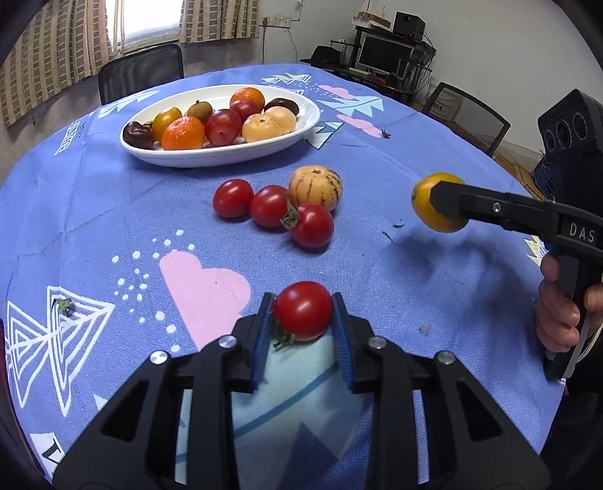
depth from camera for the spot at [479, 280]
Report lengths in centimetres. A rough figure will do. Answer: Estimated at 15 centimeters.
Tell me how far into the scene the blue herringbone-weave tablecloth at [433, 302] sits, measured from the camera. Report lengths in centimetres. A rough figure will do. Answer: It's 14 centimeters away.
Would you say the glossy red cherry tomato at [303, 311] sits under 7 centimeters away from the camera? Write 1 for yes and 0 for no. Answer: 0
Which is nearest the camera out of the couple dark red plums at [222, 127] and the spot at [262, 265]? Answer: The spot at [262, 265] is the nearer one.
